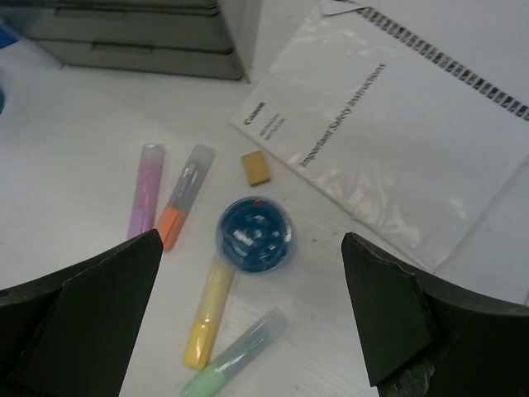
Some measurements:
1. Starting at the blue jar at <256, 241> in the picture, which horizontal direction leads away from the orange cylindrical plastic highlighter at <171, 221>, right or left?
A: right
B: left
A
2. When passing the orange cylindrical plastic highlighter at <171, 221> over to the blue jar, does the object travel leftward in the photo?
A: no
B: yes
A
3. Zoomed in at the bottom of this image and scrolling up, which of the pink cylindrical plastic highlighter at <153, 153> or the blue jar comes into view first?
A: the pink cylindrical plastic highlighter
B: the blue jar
B
